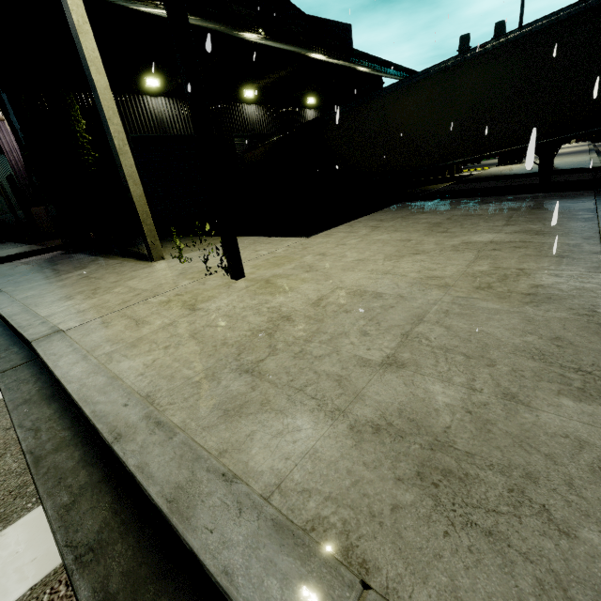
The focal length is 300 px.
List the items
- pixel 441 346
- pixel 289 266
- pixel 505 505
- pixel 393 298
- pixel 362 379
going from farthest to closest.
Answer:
pixel 289 266 > pixel 393 298 > pixel 441 346 > pixel 362 379 > pixel 505 505

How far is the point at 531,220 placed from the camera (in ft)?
18.7

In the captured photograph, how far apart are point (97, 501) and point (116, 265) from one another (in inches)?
268

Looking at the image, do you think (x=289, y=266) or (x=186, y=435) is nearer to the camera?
(x=186, y=435)

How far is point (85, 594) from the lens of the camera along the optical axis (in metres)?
1.34

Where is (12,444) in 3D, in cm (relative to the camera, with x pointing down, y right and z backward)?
(116, -231, -241)

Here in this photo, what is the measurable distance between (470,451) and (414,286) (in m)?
2.28

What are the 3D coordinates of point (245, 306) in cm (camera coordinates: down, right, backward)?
(8, -68, -371)

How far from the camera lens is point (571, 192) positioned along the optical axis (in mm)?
7742

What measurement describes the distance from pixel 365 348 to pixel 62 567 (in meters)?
2.21

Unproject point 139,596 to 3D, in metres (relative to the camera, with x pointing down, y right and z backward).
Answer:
(1.29, -0.70, -1.31)

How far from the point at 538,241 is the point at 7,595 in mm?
6193

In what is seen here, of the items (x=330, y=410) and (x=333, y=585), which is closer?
(x=333, y=585)

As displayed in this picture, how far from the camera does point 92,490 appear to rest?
6.01ft

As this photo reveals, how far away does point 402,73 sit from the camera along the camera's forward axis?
1506 centimetres

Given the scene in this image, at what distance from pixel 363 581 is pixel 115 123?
25.6ft

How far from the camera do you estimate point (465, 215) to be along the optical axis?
22.9 ft

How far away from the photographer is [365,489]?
1402 millimetres

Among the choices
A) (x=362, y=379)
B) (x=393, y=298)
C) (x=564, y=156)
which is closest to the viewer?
(x=362, y=379)

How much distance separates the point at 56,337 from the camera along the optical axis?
358cm

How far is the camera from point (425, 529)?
1.22 metres

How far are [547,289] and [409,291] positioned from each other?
1285 mm

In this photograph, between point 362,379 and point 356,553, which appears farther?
point 362,379
